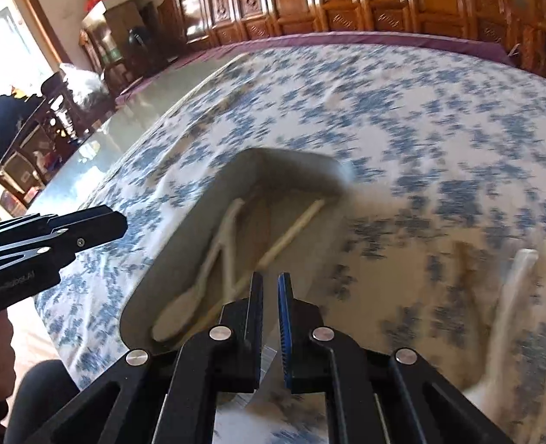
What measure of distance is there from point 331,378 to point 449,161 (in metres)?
0.28

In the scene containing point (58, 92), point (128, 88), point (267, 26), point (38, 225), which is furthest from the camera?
point (128, 88)

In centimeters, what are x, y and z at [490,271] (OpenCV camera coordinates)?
(18.0, 4.2, 16.4)

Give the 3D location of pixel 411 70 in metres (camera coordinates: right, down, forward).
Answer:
(0.256, -0.276, 0.383)

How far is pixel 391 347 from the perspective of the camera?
0.527 feet

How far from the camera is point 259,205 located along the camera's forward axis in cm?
27.3

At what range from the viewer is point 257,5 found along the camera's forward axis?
1.08 m

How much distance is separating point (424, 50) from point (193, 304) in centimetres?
64.6

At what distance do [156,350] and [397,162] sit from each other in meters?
0.30

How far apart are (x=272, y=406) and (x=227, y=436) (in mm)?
43

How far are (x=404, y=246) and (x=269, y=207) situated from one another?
135 mm

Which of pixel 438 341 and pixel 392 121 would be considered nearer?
pixel 438 341

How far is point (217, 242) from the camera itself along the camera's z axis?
0.25m

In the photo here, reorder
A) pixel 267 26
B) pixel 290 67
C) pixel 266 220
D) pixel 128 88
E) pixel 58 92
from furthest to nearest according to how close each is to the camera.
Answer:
pixel 128 88 → pixel 267 26 → pixel 58 92 → pixel 290 67 → pixel 266 220

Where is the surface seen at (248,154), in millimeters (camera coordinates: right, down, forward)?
(-23, -65, 253)

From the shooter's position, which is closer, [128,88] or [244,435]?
[244,435]

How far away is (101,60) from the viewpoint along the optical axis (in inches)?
52.34

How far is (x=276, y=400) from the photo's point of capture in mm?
160

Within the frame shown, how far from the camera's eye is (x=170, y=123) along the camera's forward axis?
1.597 feet

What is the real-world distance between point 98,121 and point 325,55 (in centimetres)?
153.8

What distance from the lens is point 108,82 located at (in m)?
1.31

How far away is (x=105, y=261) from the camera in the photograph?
285 mm

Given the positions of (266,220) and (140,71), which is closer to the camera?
(266,220)
